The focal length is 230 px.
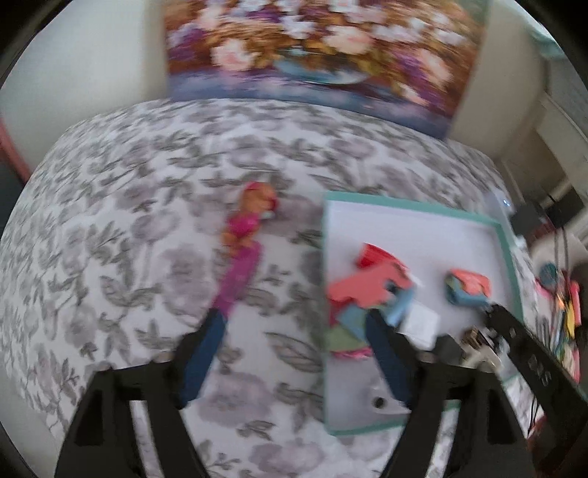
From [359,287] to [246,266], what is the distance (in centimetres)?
10.6

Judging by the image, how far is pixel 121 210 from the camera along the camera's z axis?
239 millimetres

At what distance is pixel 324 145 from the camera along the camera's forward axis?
0.303m

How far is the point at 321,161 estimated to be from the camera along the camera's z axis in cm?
28.7

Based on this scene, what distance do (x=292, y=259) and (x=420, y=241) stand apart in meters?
0.157

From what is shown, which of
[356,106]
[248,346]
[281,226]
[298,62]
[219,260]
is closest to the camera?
[248,346]

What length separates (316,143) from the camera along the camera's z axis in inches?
11.95

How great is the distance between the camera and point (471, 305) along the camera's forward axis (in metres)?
0.200

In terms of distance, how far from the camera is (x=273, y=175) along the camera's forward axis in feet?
0.883

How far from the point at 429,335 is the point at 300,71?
43.4 cm

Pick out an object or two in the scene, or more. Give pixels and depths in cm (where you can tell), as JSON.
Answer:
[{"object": "tray", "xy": [505, 254]}, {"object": "pink stick", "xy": [239, 279], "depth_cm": 20.5}]

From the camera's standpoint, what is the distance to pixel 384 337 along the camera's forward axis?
0.277 ft

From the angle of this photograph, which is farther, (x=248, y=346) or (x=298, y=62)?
(x=298, y=62)

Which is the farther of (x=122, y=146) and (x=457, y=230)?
(x=122, y=146)

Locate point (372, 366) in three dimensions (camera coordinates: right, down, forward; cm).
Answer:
(7.4, 10.7, 18.3)

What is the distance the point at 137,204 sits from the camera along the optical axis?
0.800 ft

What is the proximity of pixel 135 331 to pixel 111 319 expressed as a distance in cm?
4.0

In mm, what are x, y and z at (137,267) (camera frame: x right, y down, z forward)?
(-175, 17, 210)
